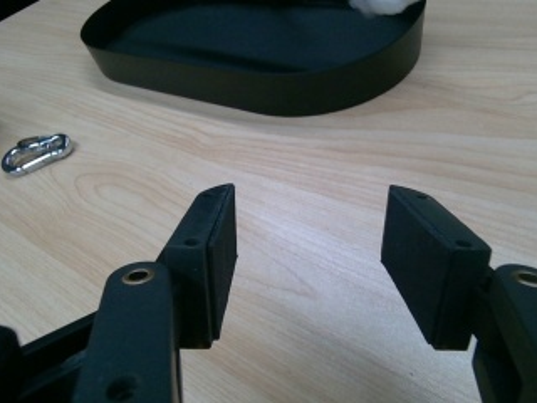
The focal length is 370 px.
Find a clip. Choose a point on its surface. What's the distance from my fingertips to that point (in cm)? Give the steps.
Where the fingertips would meet: at (310, 222), depth ≈ 11.2 cm
Clip: at (34, 153), depth ≈ 24.6 cm
Ahead = object depth − fingertip depth = 24.6 − 11.2 = 13.4 cm
Right of the fingertips ≈ -17.7 cm
Down from the fingertips ≈ -3.9 cm
Distance = √(ahead² + right² + down²) = √(13.4² + (-17.7)² + (-3.9)²) = 22.5 cm
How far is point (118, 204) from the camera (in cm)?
20.7
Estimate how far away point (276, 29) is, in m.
0.309
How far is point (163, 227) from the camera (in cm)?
18.9
